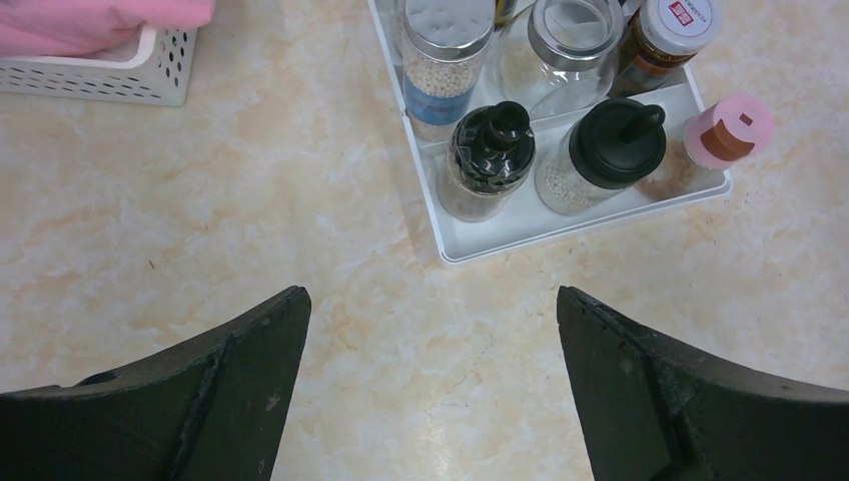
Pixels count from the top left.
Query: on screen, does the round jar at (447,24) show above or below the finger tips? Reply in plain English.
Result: The round jar at (447,24) appears above the finger tips in the picture.
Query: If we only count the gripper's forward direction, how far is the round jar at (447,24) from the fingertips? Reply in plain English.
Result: 7.4 inches more.
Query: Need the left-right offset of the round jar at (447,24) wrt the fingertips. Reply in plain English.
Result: Roughly 0.4 inches to the right for the round jar at (447,24).
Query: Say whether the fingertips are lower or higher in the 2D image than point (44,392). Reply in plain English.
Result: The fingertips are higher in the 2D image.
